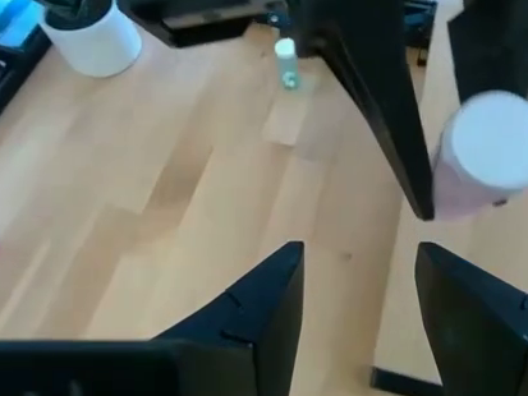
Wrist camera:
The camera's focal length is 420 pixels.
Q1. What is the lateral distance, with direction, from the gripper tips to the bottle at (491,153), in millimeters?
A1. right 35 millimeters

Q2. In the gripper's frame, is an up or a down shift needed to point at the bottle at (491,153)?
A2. up

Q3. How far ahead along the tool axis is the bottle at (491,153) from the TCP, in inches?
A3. 0.4 inches

